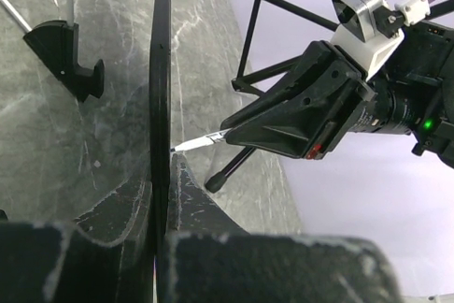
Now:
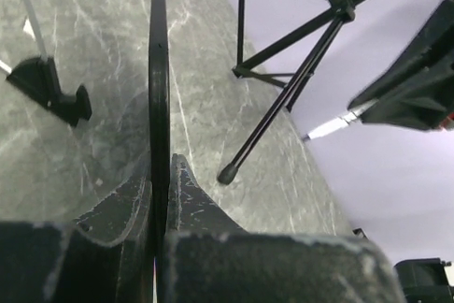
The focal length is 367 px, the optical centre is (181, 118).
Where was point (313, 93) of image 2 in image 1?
hidden
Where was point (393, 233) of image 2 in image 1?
hidden
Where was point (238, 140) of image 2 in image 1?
[228, 151]
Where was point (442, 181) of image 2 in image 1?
[405, 228]
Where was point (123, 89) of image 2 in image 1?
[132, 76]
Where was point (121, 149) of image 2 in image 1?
[122, 135]
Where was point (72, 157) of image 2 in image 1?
[75, 132]
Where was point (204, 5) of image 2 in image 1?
[213, 13]
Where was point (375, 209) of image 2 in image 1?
hidden
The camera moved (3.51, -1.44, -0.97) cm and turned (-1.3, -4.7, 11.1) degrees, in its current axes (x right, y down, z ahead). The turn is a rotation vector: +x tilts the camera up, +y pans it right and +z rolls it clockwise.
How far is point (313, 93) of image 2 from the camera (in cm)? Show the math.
In image 1: hidden, so can't triangulate
Estimated depth ≈ 82.4 cm
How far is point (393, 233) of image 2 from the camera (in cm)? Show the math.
In image 1: hidden, so can't triangulate
Estimated depth ≈ 76.0 cm
